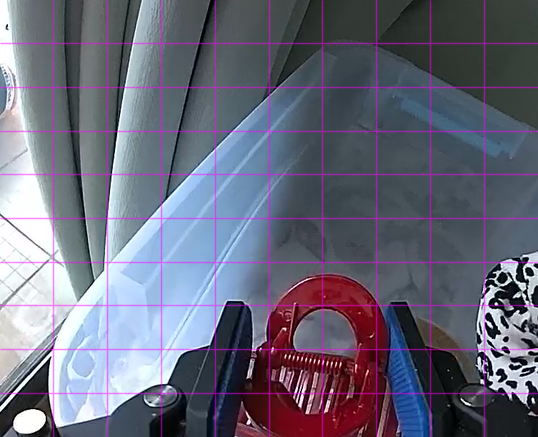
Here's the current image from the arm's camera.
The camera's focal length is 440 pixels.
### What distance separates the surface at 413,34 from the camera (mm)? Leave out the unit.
450

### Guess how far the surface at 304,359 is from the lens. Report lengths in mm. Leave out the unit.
115

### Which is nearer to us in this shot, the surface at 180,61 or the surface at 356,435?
surface at 356,435

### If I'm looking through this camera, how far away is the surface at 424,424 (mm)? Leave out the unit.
73

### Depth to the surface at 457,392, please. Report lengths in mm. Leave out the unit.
76

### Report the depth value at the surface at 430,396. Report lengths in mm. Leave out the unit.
77

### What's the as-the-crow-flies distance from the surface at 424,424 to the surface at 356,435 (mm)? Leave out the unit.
40

